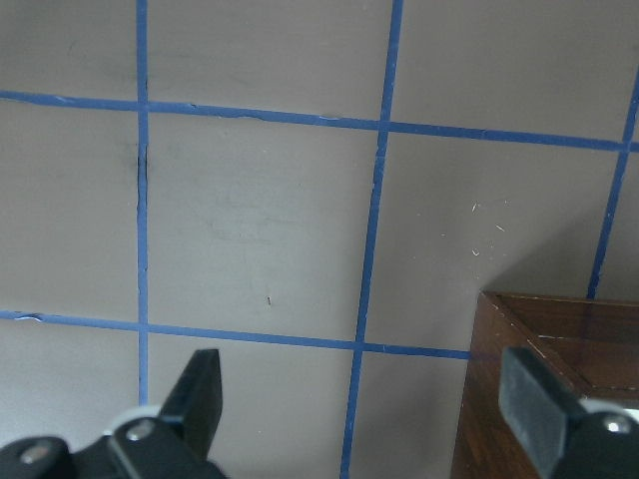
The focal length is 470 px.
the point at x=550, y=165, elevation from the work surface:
0.00 m.
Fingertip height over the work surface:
0.33 m.
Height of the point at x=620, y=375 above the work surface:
0.18 m.
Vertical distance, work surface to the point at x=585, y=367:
0.17 m.
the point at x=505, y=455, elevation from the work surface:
0.12 m.
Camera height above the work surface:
0.47 m.
